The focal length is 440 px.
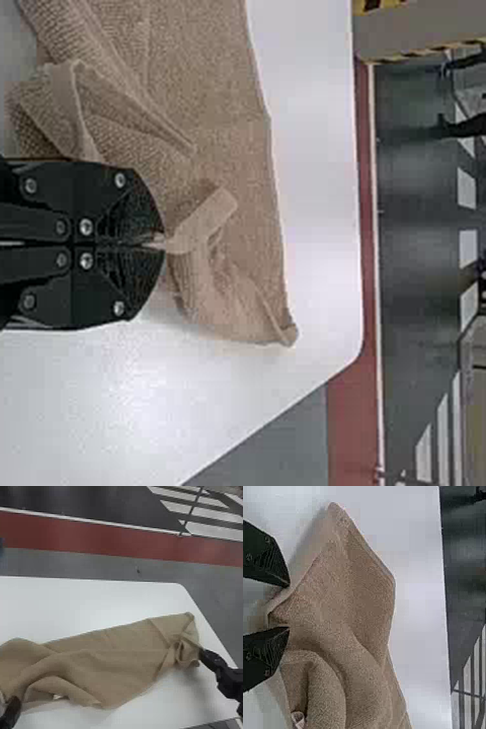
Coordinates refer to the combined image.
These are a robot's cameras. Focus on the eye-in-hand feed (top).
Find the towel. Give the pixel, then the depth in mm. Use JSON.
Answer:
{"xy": [230, 130], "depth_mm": 350}

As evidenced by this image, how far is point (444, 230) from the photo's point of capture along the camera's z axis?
5.080 meters

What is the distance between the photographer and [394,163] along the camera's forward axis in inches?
136.19

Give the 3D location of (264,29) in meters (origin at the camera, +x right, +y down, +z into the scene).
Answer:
(0.020, -0.198, 0.406)

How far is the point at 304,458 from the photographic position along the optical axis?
212.5cm

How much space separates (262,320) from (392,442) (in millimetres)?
3485

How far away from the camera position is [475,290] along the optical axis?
719.0 centimetres

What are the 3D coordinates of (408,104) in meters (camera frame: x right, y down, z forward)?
(1.494, -1.262, 3.801)

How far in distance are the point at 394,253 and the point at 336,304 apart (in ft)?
10.300

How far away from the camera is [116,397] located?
0.268 meters

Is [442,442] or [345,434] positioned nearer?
[345,434]

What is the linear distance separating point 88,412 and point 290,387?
218 millimetres

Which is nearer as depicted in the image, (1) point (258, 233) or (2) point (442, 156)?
(1) point (258, 233)

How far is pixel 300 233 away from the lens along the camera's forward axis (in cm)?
44.8

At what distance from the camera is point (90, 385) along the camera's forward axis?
0.255 metres

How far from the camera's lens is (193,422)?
316 millimetres

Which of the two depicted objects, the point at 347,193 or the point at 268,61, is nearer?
the point at 268,61

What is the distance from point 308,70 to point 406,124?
3677 mm
